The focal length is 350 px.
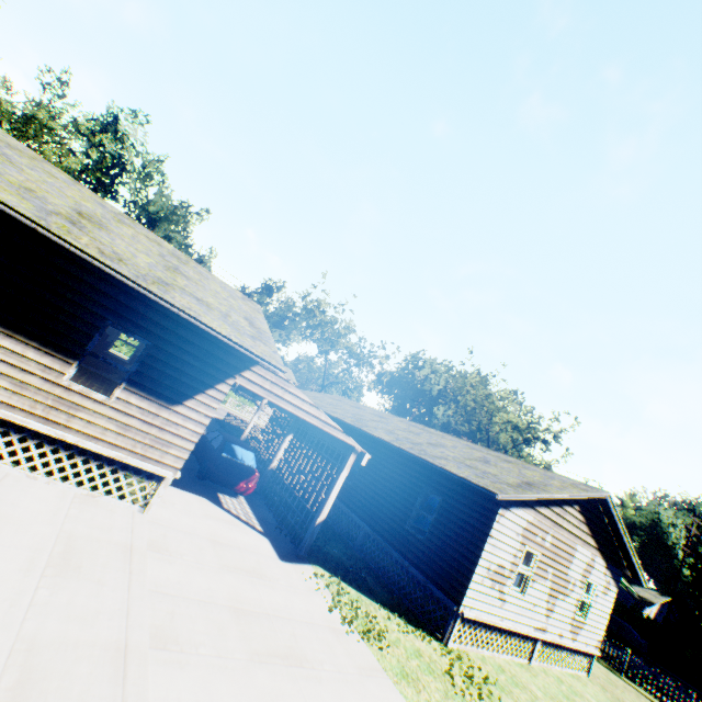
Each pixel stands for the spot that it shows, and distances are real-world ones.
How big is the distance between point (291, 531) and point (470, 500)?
6.37m

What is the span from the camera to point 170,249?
39.6 feet

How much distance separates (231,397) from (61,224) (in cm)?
3955

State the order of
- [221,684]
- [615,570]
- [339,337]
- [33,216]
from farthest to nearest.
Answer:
[339,337] → [615,570] → [33,216] → [221,684]

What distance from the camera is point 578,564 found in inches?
539

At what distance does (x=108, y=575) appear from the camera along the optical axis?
19.1 feet

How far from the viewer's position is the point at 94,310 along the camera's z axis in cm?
760

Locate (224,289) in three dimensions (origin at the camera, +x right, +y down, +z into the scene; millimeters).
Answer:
(-4500, -2202, 12469)

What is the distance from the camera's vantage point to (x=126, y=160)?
68.2m

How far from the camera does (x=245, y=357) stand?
9.28 meters

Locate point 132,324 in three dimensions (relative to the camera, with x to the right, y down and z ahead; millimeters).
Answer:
(-4961, -609, 7957)

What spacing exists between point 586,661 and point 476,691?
35.2ft

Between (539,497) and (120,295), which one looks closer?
(120,295)

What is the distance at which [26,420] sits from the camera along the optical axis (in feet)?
23.2

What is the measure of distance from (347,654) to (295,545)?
4.31 metres

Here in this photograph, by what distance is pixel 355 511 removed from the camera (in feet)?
50.8

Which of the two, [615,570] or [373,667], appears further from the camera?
[615,570]

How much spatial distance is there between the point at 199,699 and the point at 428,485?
1013cm

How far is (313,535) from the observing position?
10820 millimetres

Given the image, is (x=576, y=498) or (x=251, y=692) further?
(x=576, y=498)

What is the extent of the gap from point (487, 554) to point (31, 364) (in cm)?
1280

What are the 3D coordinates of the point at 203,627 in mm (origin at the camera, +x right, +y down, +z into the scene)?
(-2446, 4593, 5820)

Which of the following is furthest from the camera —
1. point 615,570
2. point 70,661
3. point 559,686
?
point 615,570
